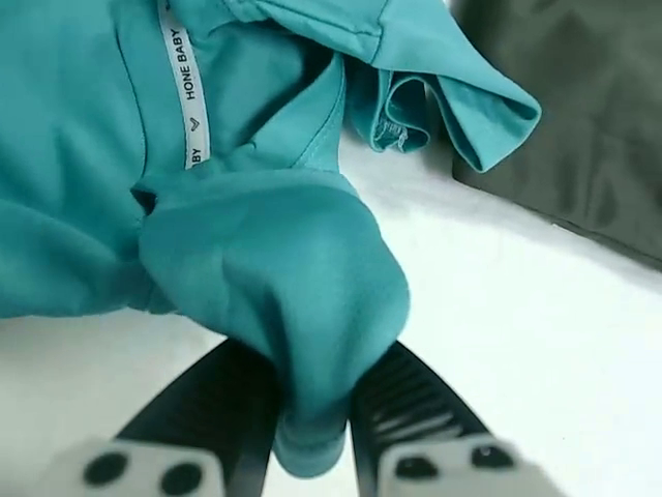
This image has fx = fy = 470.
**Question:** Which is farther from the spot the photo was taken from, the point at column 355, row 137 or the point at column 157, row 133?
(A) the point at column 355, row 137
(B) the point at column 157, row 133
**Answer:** A

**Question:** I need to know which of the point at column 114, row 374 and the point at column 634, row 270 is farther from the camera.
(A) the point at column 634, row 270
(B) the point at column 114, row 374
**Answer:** A

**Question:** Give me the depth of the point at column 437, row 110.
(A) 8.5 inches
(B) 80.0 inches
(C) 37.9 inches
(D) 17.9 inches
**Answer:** A

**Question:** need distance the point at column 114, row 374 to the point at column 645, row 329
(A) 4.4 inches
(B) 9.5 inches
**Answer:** B

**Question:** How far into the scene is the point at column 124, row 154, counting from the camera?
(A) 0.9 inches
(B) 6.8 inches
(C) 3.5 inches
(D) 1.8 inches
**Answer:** B

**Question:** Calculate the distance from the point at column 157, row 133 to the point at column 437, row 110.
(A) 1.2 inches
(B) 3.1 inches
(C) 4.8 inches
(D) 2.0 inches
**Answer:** C

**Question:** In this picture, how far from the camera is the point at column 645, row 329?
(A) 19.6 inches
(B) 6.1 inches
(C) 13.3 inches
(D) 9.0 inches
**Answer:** D

